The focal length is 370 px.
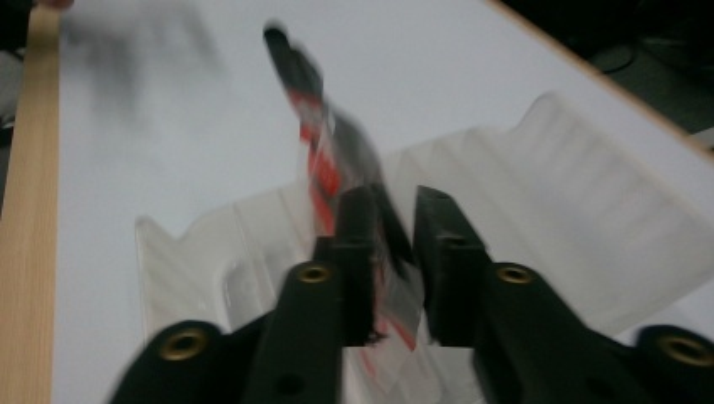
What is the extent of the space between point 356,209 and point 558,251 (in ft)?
0.619

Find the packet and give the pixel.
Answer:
(315,160)

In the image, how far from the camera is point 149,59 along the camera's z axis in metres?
0.392

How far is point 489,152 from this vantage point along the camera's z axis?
0.248m

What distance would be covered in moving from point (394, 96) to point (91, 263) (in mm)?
284

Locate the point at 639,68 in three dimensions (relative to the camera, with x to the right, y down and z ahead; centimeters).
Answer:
(115.2, -54.4, 148.0)

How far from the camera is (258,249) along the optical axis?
0.249 m

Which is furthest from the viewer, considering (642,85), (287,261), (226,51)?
(642,85)

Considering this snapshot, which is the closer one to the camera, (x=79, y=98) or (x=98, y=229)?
(x=98, y=229)

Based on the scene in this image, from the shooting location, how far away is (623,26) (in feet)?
4.875

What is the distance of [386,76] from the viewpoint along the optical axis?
378mm

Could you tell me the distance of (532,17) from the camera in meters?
1.488

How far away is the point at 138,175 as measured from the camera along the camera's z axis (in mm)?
295

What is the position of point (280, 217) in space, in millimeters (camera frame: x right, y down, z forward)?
(-44, 10, 215)

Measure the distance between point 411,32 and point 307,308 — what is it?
43.4 cm

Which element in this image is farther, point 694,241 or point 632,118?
point 632,118

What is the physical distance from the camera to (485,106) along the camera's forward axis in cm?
35.0

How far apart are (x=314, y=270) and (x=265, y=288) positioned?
0.569 ft
